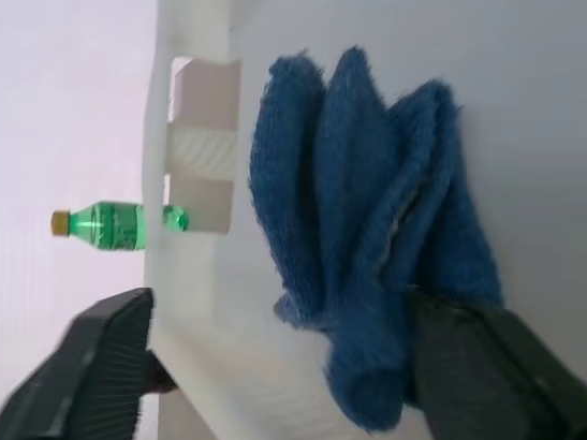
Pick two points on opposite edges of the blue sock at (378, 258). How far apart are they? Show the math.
True size ≈ 8.0 cm
Edges: (339, 60), (407, 399)
Size in the image = √((407 − 339)² + (399 − 60)²) = 346 px
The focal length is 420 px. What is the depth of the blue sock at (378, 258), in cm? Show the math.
Distance = focal length × true size / size in the image = 420 × 8.0 / 346 = 9.7 cm
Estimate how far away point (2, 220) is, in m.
0.655
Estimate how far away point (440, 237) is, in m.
0.098
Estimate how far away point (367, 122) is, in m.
0.100
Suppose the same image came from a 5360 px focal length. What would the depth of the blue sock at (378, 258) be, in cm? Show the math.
Distance = focal length × true size / size in the image = 5360 × 8.0 / 346 = 123.9 cm
